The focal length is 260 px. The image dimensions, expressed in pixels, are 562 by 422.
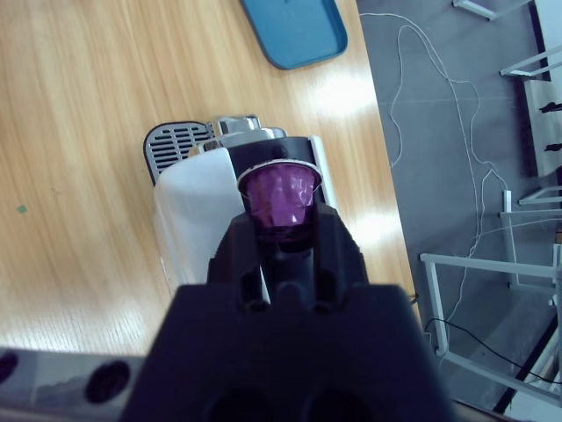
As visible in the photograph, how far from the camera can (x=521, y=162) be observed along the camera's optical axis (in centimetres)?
250.4

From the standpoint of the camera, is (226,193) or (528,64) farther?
(528,64)

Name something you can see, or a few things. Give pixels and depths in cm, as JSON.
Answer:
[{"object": "capsule", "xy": [281, 198], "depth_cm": 11.3}]

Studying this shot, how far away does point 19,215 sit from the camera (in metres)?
0.239

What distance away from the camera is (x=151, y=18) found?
0.993 ft

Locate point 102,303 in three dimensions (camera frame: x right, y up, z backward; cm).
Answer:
(-19.4, -8.4, -27.0)

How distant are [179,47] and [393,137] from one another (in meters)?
1.485

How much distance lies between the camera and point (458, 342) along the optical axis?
180.0cm

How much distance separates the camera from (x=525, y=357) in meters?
2.414

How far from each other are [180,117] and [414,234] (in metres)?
1.621

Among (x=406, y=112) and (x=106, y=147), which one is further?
(x=406, y=112)

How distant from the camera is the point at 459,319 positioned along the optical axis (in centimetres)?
181.0

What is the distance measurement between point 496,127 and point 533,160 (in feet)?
2.887

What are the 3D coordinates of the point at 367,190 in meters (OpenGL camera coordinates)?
(0.145, 0.060, -0.478)

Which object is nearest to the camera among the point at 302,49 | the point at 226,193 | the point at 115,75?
the point at 226,193

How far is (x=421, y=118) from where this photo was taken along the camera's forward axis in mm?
1703

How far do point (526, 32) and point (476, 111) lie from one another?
1.619 m

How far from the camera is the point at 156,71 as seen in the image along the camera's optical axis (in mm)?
305
